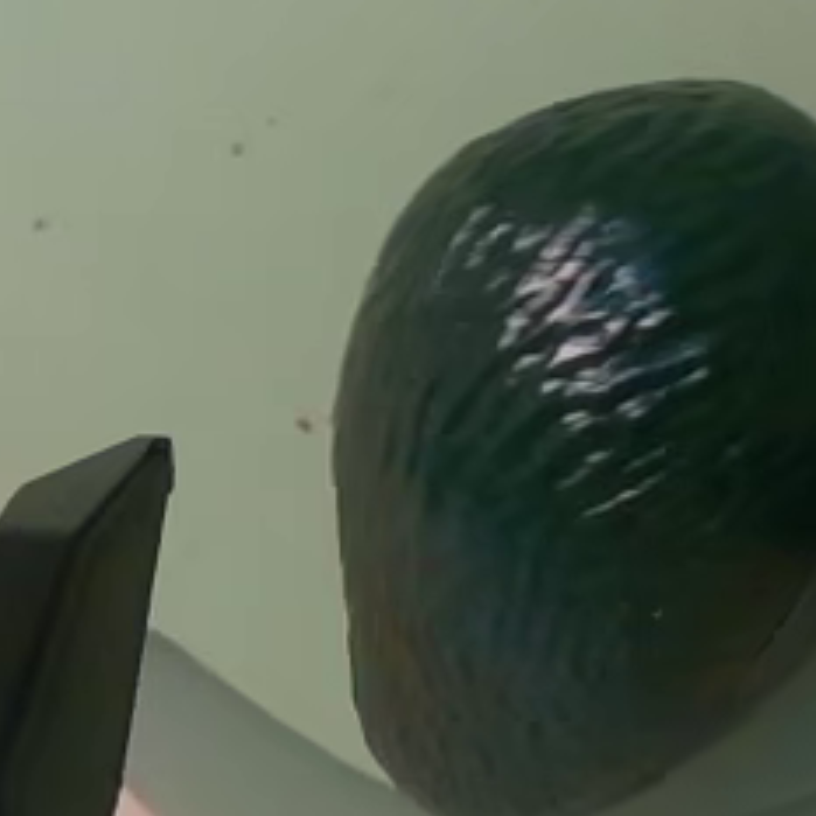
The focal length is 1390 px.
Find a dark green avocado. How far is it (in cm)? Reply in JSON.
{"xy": [632, 415], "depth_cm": 11.2}
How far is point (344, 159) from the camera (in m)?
0.182
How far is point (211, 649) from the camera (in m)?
0.207
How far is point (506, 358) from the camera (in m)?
0.114
